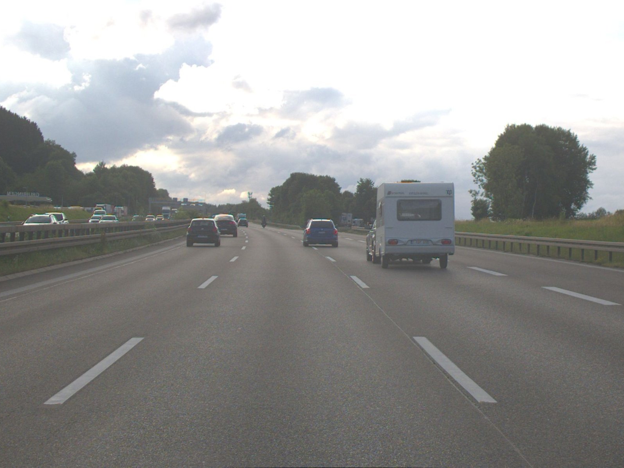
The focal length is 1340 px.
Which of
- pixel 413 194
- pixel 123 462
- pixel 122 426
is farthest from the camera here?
pixel 413 194

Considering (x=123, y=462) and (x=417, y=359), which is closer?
(x=123, y=462)

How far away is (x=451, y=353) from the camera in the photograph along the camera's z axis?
14.7m

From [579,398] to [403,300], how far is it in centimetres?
1251

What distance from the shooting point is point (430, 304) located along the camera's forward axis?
2295 centimetres

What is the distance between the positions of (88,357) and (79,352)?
0.48 metres

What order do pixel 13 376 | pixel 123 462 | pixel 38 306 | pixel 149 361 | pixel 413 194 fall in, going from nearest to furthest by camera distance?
pixel 123 462
pixel 13 376
pixel 149 361
pixel 38 306
pixel 413 194

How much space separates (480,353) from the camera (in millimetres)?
14752

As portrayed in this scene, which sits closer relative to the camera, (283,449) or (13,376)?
(283,449)

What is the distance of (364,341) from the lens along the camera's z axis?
16.2 m

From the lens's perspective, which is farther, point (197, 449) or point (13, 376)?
point (13, 376)

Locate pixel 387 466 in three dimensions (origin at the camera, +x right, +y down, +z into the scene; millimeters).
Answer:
(454, 1388, 8032)

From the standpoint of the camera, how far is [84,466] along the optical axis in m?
8.18

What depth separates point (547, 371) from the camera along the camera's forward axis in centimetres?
1315

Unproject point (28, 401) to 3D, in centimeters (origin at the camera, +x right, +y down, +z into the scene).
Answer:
(-232, 136, 1095)

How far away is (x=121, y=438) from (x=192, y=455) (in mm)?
807

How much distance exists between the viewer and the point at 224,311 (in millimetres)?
20924

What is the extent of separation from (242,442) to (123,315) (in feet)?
36.7

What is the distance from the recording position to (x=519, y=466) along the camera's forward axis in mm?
8002

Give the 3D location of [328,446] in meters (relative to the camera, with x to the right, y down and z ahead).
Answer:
(0.11, 1.40, 8.88)

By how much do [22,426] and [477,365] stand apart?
545cm

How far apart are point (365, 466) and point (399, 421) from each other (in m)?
1.78

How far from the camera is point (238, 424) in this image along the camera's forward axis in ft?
31.8
